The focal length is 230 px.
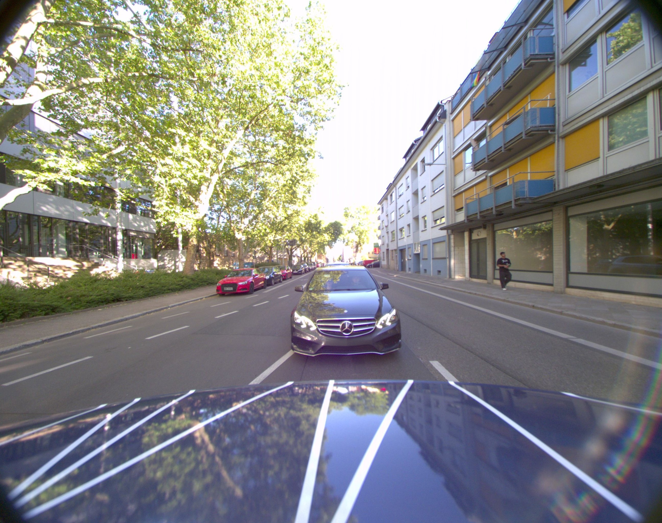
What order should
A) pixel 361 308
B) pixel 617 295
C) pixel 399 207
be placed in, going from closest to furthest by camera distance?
pixel 361 308 → pixel 617 295 → pixel 399 207

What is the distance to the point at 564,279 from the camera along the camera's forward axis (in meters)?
8.85

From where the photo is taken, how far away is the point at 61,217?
1832 cm

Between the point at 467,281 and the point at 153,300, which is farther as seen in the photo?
the point at 467,281

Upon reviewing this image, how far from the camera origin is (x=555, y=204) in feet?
29.2

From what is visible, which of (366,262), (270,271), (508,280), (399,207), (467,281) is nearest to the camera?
(508,280)

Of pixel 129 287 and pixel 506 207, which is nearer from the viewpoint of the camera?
pixel 506 207

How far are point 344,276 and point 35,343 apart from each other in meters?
7.40

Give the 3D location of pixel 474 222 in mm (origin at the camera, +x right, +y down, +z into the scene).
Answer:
(7770, -2281, 12676)

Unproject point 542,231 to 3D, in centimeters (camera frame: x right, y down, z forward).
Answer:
(1150, -176, 1272)

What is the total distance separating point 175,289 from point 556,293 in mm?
17525

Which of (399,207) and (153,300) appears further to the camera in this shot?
(399,207)

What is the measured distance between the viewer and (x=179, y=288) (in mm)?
12971

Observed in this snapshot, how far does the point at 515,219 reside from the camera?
11121 millimetres

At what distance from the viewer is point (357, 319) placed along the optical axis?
3.53m

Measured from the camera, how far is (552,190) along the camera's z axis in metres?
9.01

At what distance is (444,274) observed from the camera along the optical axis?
1851 centimetres

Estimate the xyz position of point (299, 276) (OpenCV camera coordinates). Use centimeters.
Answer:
(-403, 153, 2842)

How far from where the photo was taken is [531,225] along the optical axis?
10.3 m

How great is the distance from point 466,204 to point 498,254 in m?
4.37

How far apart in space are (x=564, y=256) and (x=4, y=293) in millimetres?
19159

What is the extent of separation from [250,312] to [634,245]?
20123 mm

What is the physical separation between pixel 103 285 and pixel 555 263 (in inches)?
730
